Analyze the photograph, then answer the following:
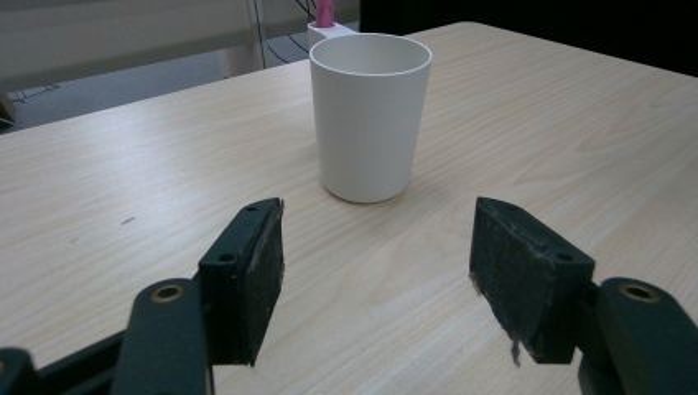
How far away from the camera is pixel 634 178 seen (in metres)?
0.279

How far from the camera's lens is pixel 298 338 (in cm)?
17.9

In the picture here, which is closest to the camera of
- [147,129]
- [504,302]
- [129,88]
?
[504,302]

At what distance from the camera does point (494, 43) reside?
538mm

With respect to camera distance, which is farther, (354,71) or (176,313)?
(354,71)

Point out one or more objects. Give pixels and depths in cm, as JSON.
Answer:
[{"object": "white cup", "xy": [369, 116], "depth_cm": 20.5}]

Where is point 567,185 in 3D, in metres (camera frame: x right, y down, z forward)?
(0.168, -0.010, 0.274)

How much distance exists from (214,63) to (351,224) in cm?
236.6

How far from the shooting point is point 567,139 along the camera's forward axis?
325 mm

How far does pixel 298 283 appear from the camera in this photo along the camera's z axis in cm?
20.5

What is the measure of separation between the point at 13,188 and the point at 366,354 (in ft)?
0.966

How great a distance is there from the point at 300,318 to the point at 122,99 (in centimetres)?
215.8

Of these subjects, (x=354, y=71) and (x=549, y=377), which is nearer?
(x=549, y=377)

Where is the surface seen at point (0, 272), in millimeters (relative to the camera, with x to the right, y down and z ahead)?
(-207, 44, 211)

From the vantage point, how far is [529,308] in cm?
7.6

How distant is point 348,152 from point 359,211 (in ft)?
0.152

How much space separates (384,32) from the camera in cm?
144.1

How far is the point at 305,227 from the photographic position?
9.42 inches
